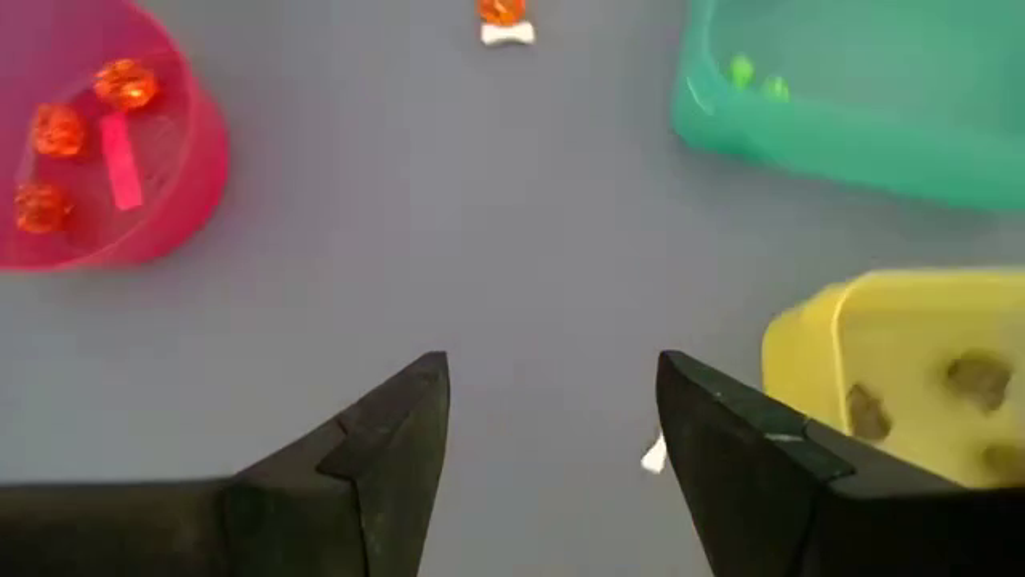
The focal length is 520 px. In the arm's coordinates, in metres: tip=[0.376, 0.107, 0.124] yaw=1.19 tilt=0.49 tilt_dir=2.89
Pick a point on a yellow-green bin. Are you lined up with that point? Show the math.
Yellow-green bin: pixel (897, 369)
Spot straight below the gripper: (554, 366)
Gap right in the picture ≈ 0.155 m
Gap up in the picture ≈ -0.002 m
Picture right, in the arm's axes = (cos(yaw), sin(yaw)) = (cos(1.19), sin(1.19)) = (0.372, 0.928)
Picture up, in the arm's axes = (-sin(yaw), cos(yaw)) = (-0.928, 0.372)
Move = gap right * picture right + gap up * picture up = 0.155 * (0.372, 0.928) + (-0.002) * (-0.928, 0.372) = (0.060, 0.143) m
New position = tip + move = (0.376, 0.107) + (0.060, 0.143) = (0.436, 0.250) m
Length of the move = sqrt(0.060^2 + 0.143^2) = 0.155 m
Lined up (within 0.02 m)? 0.155 >= 0.02, so no
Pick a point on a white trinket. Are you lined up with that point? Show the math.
White trinket: pixel (652, 457)
Spot straight below the gripper: (554, 366)
Gap right in the picture ≈ 0.043 m
Gap up in the picture ≈ -0.040 m
Picture right, in the arm's axes = (cos(yaw), sin(yaw)) = (cos(1.19), sin(1.19)) = (0.372, 0.928)
Picture up, in the arm's axes = (-sin(yaw), cos(yaw)) = (-0.928, 0.372)
Move = gap right * picture right + gap up * picture up = 0.043 * (0.372, 0.928) + (-0.040) * (-0.928, 0.372) = (0.053, 0.025) m
New position = tip + move = (0.376, 0.107) + (0.053, 0.025) = (0.429, 0.132) m
Length of the move = sqrt(0.053^2 + 0.025^2) = 0.059 m
Lined up (within 0.02 m)? 0.059 >= 0.02, so no
